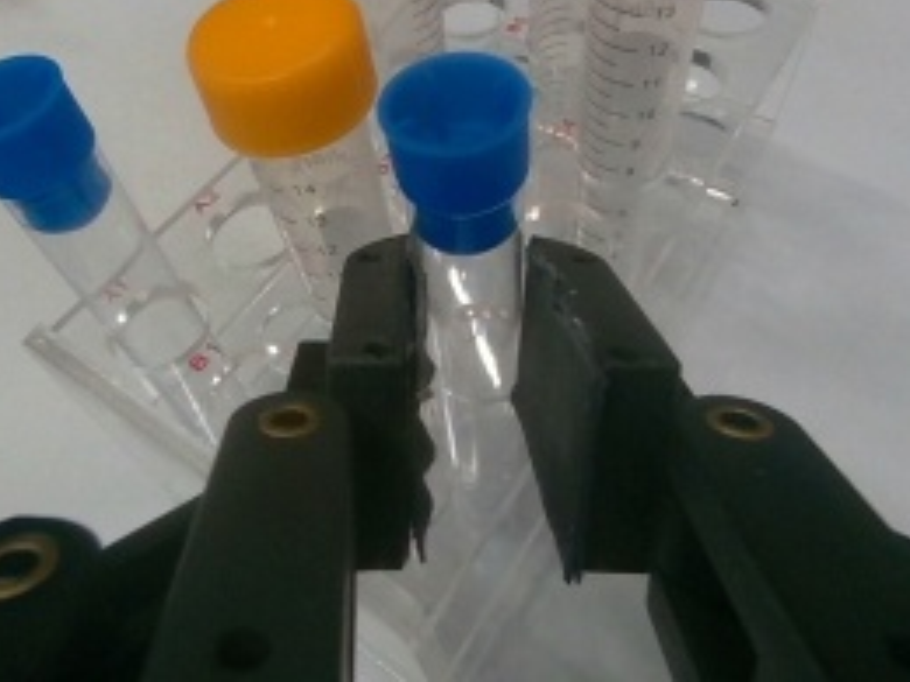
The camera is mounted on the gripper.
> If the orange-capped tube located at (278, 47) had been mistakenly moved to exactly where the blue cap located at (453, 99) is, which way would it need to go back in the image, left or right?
Left.
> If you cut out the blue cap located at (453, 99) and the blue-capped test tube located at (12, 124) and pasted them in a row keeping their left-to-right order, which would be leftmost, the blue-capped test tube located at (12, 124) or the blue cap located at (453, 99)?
The blue-capped test tube.
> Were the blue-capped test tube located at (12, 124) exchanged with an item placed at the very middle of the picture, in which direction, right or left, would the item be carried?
Left.
